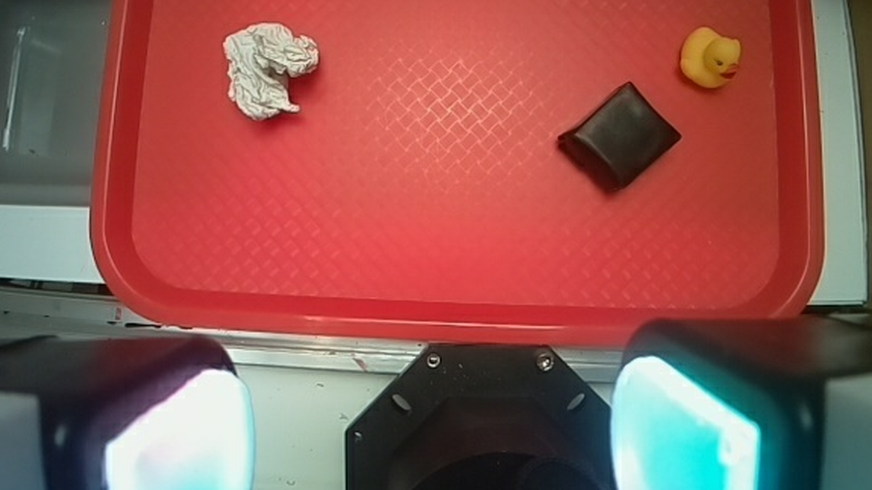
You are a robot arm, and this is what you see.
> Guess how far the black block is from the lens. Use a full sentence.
The distance from the camera to the black block is 273 millimetres.
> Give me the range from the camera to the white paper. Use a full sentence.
Measured from the camera, the white paper is 277 millimetres away.
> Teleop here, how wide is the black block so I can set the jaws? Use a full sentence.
The black block measures 51 millimetres across.
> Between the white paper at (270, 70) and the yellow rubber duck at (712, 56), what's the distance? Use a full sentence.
Measured in 3D, the distance from the white paper to the yellow rubber duck is 249 millimetres.
